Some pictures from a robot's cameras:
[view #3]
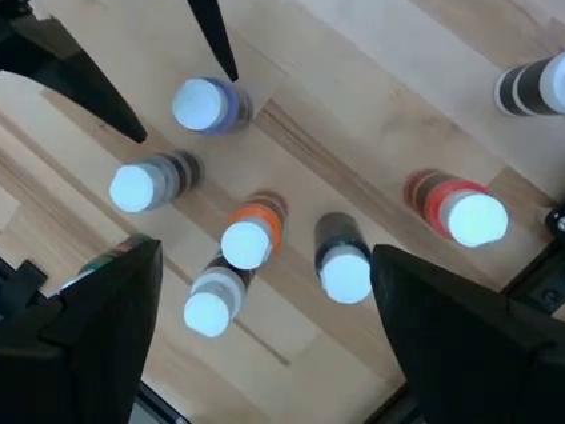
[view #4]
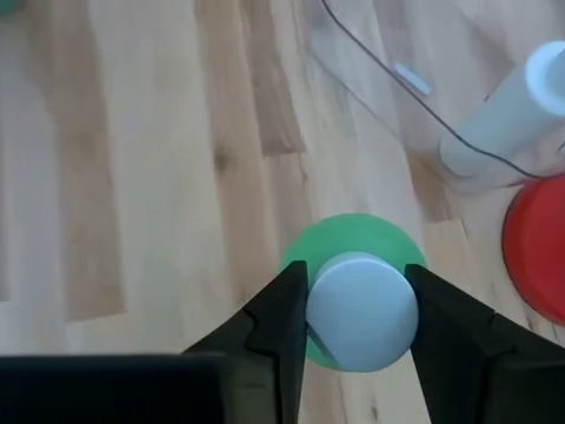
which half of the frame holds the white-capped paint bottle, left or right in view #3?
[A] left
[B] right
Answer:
[A] left
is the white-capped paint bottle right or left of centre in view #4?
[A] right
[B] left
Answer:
[A] right
